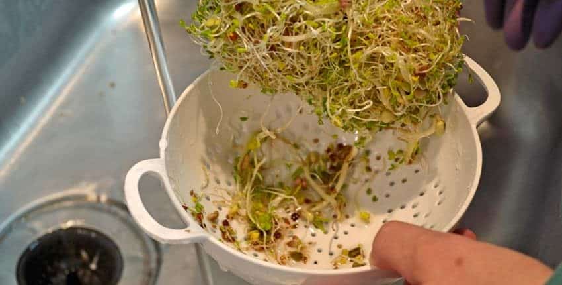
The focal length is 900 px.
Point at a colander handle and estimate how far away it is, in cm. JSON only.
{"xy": [144, 213], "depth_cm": 45.7}
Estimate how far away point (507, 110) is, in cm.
59.2
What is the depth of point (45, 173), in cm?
59.4
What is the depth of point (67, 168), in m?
0.597
